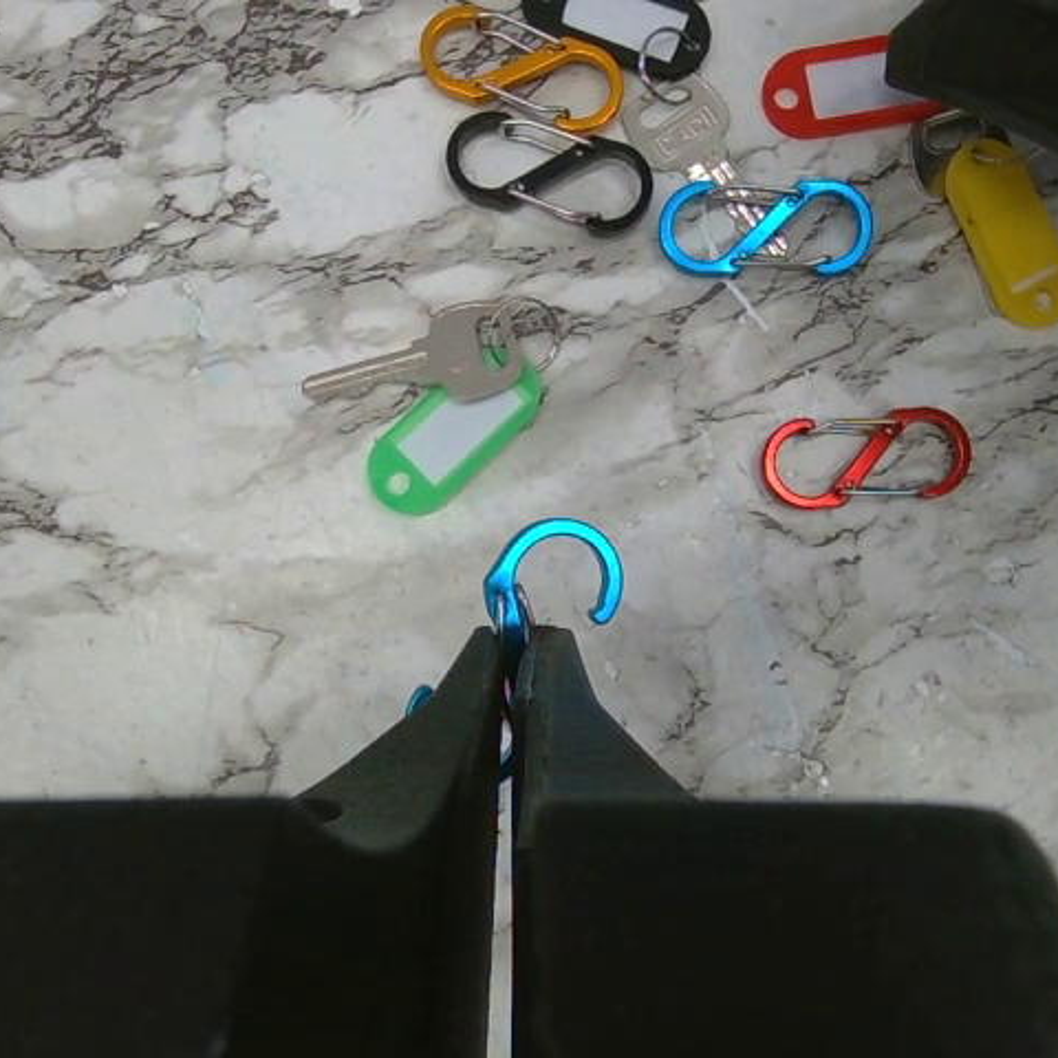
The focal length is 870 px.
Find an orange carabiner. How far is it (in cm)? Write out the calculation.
Position in the image: (556, 54)
Opposite edges: (422, 37), (621, 103)
Size in the image = √((621 - 422)² + (103 - 37)²) = 210 px
Physical size ≈ 5.2 cm
Distance from the camera = focal length · physical size / size in the image = 870 · 5.2 / 210 = 21.5 cm
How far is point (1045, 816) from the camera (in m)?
0.208
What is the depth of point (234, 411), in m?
0.209
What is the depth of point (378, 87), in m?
0.214
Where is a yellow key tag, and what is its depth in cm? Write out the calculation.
Position in the image: (1021, 254)
Opposite edges: (969, 147), (1052, 322)
Size in the image = √((1052 - 969)² + (322 - 147)²) = 194 px
Physical size ≈ 4.8 cm
Distance from the camera = focal length · physical size / size in the image = 870 · 4.8 / 194 = 21.5 cm
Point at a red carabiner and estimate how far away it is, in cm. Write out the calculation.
Position in the image: (878, 430)
Opposite edges: (763, 469), (971, 448)
Size in the image = √((971 - 763)² + (469 - 448)²) = 209 px
Physical size ≈ 5.1 cm
Distance from the camera = focal length · physical size / size in the image = 870 · 5.1 / 209 = 21.2 cm
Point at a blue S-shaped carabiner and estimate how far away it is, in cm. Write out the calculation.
Position in the image: (781, 203)
Opposite edges: (660, 229), (873, 229)
Size in the image = 873 - 660 = 213 px
Physical size ≈ 5.1 cm
Distance from the camera = focal length · physical size / size in the image = 870 · 5.1 / 213 = 20.8 cm
